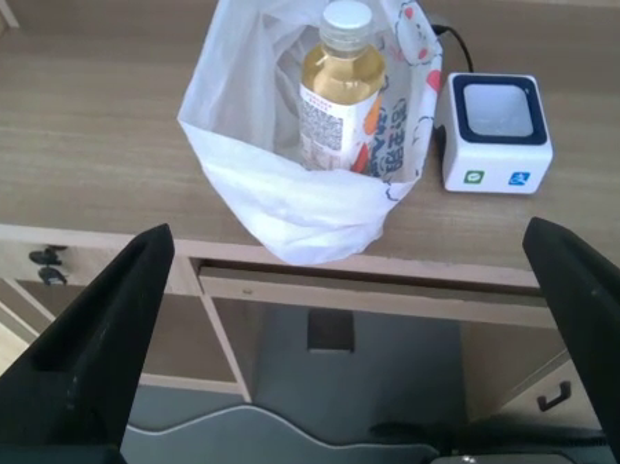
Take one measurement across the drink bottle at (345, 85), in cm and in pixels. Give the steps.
Real span ≈ 6.7 cm
Opposite edges: (301, 82), (384, 89)
Span in pixels = √((384 − 301)² + (89 − 82)²) = 83 px
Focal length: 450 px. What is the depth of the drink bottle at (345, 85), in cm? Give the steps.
Depth = focal length × real span ÷ span in pixels = 450 × 6.7 ÷ 83 = 36.3 cm
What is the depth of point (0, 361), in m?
0.87
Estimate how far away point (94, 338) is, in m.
0.09
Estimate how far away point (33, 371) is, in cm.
8.0
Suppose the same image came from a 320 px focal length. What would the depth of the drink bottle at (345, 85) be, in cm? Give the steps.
Depth = focal length × real span ÷ span in pixels = 320 × 6.7 ÷ 83 = 25.8 cm
